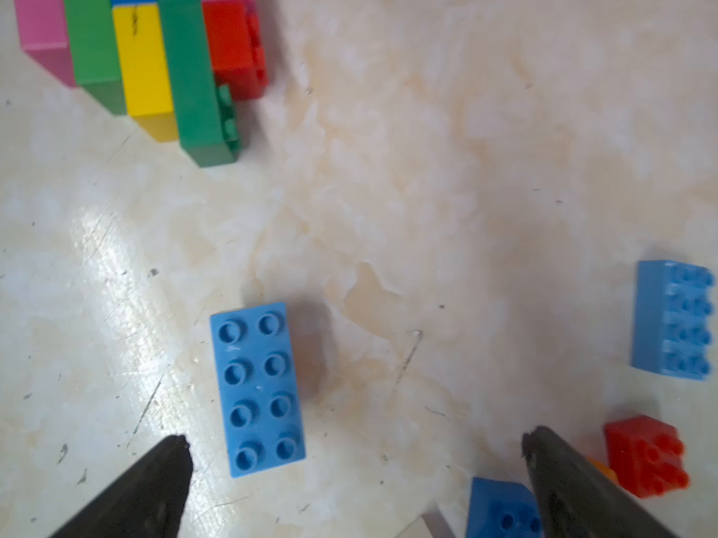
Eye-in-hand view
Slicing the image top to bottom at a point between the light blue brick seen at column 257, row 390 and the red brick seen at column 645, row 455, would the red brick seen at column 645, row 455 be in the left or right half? right
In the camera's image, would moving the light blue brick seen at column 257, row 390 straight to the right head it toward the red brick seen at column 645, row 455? yes
